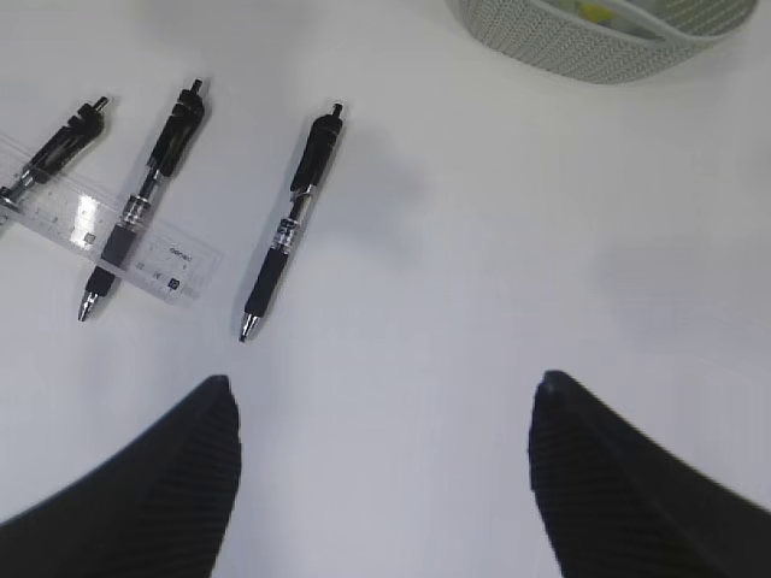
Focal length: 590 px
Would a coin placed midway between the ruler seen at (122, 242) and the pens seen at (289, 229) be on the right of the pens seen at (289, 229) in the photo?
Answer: No.
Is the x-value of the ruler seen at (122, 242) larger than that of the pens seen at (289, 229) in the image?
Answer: No.
